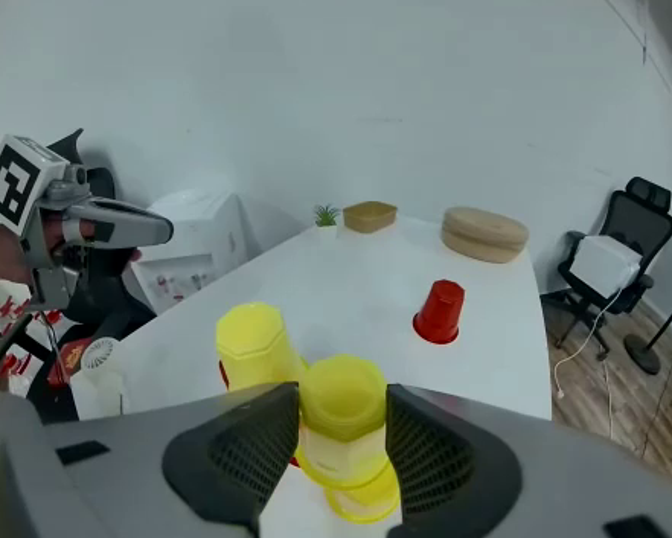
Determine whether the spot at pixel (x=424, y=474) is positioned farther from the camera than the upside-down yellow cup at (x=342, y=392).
no
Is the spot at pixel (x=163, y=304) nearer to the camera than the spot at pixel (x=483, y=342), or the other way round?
the spot at pixel (x=483, y=342)
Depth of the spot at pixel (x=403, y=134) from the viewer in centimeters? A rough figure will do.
roughly 75 cm
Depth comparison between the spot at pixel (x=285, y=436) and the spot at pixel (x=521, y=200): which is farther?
the spot at pixel (x=521, y=200)
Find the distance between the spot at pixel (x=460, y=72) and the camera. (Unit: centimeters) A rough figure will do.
roughly 63 cm
